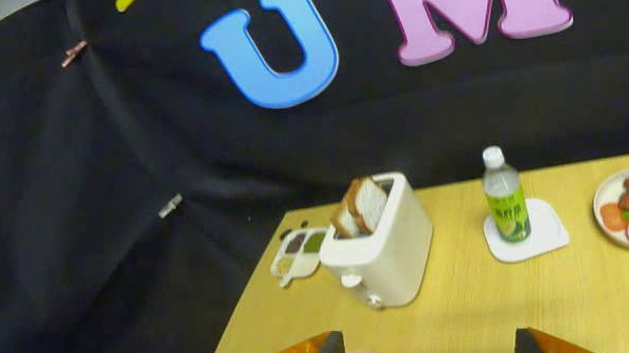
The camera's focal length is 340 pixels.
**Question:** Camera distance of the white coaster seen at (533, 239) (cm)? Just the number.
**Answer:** 49.1

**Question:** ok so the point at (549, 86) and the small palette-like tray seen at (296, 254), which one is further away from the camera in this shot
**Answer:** small palette-like tray seen at (296, 254)

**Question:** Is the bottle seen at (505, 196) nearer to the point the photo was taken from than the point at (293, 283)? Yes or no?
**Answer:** yes

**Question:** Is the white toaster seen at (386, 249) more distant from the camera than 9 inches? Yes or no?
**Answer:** yes

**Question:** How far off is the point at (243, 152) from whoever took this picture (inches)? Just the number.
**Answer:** 39.7

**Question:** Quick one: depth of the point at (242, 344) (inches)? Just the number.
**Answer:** 27.3

